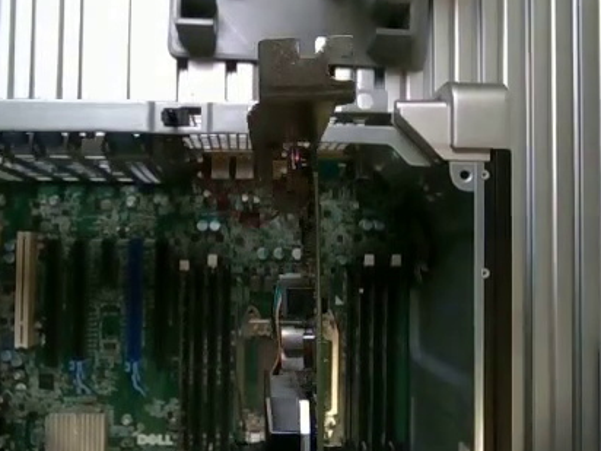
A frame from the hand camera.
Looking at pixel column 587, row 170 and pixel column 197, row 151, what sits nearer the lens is pixel column 197, row 151.
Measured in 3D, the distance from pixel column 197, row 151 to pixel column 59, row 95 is 14 cm.
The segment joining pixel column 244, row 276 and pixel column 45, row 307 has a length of 15 cm.
